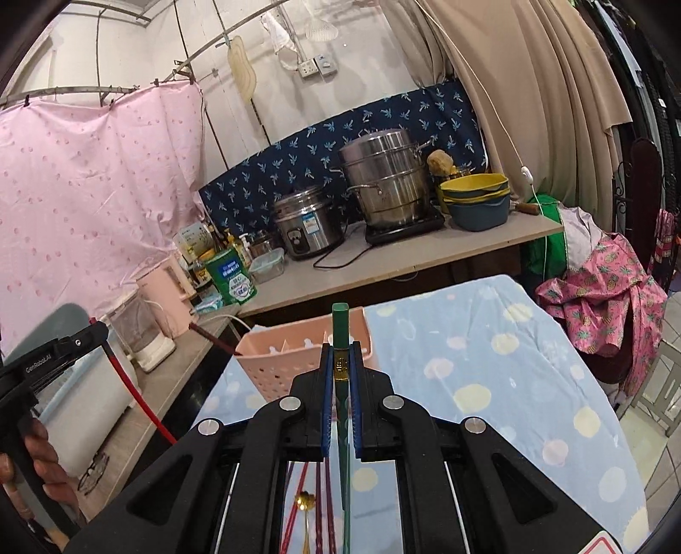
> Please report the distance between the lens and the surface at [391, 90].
101.5cm
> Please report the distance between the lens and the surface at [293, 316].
84.6cm
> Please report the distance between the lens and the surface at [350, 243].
103.7cm
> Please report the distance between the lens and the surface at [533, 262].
75.5cm
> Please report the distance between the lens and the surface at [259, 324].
84.7cm
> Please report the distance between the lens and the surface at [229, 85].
103.3cm
